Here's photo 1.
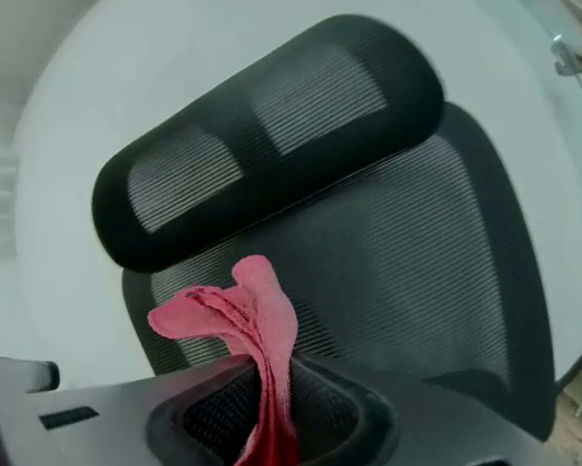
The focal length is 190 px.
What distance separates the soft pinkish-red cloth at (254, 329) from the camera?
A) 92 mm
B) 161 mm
A
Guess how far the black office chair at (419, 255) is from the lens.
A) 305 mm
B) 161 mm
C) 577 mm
B
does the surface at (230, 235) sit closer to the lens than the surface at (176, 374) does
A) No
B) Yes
A
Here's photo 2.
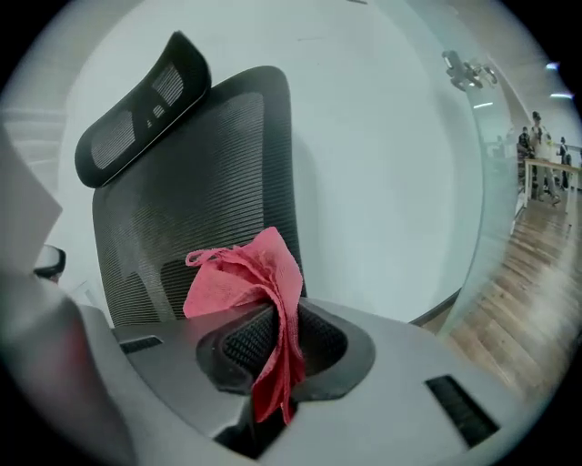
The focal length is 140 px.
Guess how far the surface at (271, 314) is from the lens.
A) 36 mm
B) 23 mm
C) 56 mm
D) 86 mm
D
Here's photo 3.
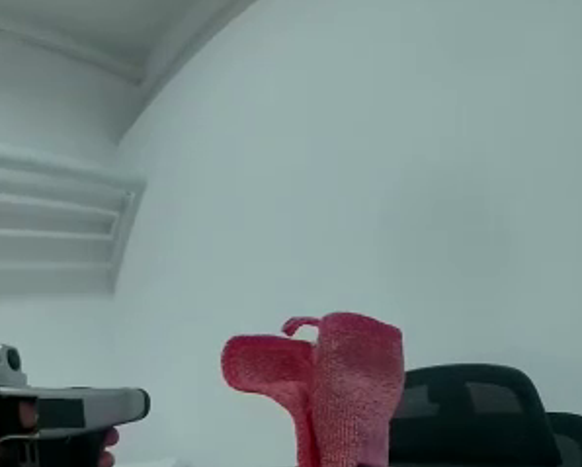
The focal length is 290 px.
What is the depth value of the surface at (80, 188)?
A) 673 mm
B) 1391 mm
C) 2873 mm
B
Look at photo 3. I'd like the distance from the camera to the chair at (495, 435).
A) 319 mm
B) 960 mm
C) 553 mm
A
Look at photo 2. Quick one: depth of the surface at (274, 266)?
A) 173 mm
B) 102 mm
B
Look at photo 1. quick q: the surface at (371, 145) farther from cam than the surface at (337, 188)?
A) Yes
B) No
B
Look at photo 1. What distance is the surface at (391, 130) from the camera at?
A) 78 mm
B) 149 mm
B
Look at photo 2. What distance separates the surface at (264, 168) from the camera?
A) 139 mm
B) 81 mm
A
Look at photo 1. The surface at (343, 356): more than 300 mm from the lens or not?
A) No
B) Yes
A
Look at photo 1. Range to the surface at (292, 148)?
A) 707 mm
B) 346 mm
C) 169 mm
C
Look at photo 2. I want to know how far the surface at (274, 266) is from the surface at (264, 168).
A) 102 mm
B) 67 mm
A
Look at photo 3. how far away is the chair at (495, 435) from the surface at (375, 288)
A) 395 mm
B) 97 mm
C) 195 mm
A
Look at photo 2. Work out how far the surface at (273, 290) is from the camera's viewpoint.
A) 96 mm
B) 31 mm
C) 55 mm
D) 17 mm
A
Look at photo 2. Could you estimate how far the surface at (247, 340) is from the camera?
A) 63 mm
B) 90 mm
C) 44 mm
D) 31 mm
A
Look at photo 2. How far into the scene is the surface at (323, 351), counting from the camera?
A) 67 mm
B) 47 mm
A
